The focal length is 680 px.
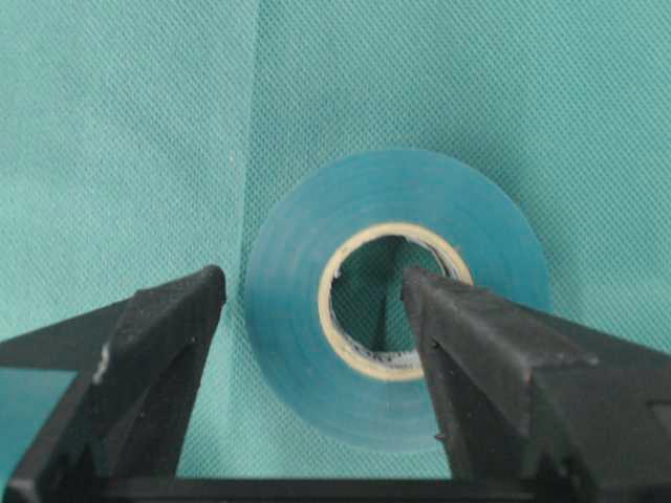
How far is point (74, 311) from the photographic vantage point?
18.1cm

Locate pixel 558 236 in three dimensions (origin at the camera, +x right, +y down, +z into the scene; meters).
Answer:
(0.059, -0.007, 0.176)

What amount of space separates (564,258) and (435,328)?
0.060m

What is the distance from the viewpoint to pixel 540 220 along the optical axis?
176mm

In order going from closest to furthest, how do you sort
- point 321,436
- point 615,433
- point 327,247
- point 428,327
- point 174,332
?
point 615,433
point 174,332
point 428,327
point 327,247
point 321,436

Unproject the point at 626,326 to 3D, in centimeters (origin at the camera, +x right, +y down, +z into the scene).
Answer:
(7.7, 1.7, 17.7)

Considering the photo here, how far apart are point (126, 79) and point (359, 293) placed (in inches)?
3.25

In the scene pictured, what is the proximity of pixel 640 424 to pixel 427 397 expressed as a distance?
0.275 ft

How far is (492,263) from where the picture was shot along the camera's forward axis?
0.160m

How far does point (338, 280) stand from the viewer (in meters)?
0.178

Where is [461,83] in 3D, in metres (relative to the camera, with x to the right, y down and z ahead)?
(0.034, -0.046, 0.175)

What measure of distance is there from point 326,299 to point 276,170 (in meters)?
0.039

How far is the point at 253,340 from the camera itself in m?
0.161

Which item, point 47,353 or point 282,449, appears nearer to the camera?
point 47,353

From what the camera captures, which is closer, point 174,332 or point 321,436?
point 174,332

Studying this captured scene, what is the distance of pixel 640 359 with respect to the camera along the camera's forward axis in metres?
0.092

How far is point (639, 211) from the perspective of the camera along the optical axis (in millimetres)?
175

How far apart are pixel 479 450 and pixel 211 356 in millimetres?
85

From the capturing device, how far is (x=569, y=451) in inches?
3.12

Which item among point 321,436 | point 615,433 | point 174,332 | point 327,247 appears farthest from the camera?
point 321,436

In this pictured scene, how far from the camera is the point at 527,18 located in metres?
0.173

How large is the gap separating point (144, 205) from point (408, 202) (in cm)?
7.0
